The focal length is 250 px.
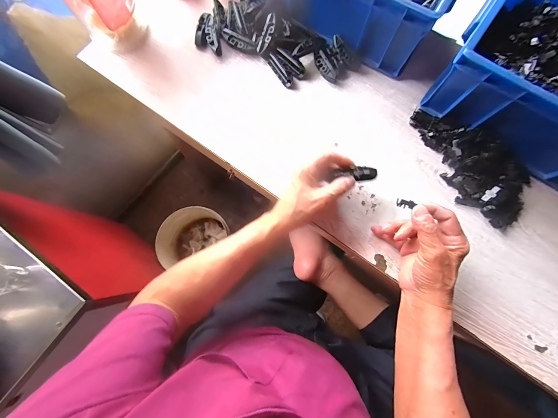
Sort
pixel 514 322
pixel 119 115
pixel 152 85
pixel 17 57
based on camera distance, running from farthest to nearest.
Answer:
1. pixel 119 115
2. pixel 17 57
3. pixel 152 85
4. pixel 514 322

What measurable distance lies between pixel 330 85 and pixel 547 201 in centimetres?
41.7

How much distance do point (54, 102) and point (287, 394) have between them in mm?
731

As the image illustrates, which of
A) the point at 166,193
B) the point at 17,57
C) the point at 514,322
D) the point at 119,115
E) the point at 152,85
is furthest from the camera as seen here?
the point at 166,193

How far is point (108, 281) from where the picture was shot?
616 millimetres

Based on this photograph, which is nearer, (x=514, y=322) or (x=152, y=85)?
(x=514, y=322)

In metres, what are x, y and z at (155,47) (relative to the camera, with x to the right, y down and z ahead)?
(-0.238, -0.312, 0.484)

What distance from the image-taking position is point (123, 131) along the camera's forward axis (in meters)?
1.054

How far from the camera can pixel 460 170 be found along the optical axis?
1.376 ft

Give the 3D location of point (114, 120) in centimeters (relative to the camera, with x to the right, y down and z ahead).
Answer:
(-66.0, -35.5, 100.4)

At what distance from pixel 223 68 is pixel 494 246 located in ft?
1.849

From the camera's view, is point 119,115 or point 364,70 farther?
point 119,115

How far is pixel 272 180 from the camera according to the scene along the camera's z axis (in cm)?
42.9

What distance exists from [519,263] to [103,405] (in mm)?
568

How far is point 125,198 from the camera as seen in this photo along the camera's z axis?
1.157m

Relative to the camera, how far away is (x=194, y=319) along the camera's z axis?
14.69 inches

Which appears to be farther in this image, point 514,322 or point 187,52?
point 187,52

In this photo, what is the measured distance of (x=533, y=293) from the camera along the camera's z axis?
0.388 m

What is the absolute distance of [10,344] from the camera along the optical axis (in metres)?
0.425

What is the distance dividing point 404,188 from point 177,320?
41.0 cm

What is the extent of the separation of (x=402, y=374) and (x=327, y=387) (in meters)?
0.097

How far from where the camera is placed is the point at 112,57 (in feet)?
1.552

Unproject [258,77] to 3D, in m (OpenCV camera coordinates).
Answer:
(-0.039, -0.247, 0.470)
